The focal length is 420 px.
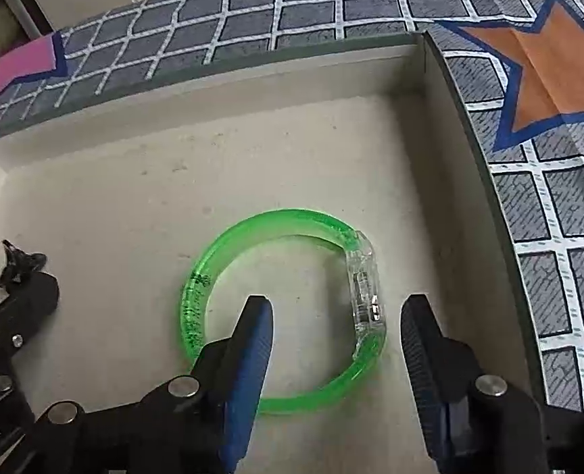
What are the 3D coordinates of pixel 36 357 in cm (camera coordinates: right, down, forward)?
(-12.3, 5.9, 16.6)

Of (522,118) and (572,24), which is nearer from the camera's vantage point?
(522,118)

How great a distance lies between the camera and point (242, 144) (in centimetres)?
19.7

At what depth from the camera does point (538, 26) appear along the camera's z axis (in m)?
0.199

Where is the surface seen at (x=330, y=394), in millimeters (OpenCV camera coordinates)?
(11, 49, 123)

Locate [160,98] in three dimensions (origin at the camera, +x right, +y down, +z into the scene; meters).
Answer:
(-0.068, -0.069, 0.197)

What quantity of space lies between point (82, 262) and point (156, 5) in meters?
0.238

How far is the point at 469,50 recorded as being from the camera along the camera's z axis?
7.79 inches

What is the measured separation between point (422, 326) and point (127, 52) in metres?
0.288

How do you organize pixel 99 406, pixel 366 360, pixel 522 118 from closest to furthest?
1. pixel 366 360
2. pixel 99 406
3. pixel 522 118

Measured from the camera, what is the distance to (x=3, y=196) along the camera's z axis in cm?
23.1

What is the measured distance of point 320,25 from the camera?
235mm

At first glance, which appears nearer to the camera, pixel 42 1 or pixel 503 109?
pixel 503 109

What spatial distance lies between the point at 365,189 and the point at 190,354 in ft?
0.313

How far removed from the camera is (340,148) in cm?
18.3

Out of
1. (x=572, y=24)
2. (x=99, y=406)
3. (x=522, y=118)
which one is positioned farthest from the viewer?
(x=572, y=24)

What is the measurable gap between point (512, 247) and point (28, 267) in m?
0.207

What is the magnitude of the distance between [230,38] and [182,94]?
0.270ft

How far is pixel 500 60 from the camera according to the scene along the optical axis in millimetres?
190

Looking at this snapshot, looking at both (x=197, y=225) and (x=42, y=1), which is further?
(x=42, y=1)

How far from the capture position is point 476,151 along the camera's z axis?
129mm

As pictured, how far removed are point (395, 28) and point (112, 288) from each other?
0.208 metres

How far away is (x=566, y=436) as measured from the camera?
64mm
